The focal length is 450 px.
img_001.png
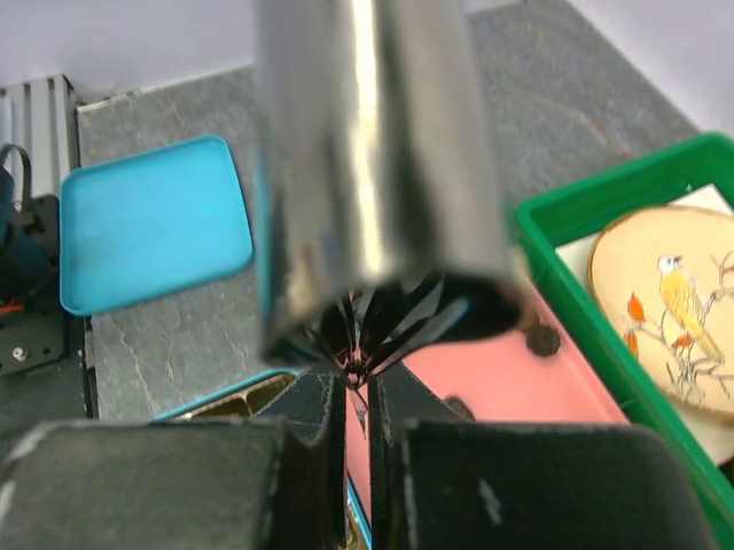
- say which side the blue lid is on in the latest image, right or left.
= left
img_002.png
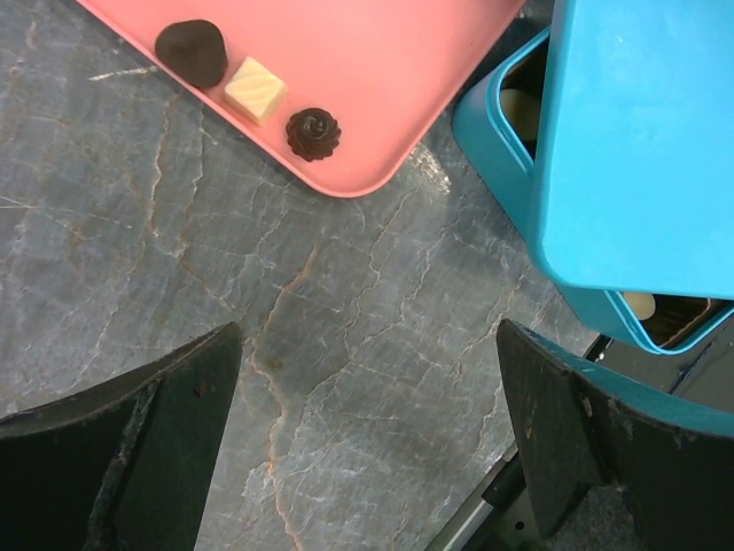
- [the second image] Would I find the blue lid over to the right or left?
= right
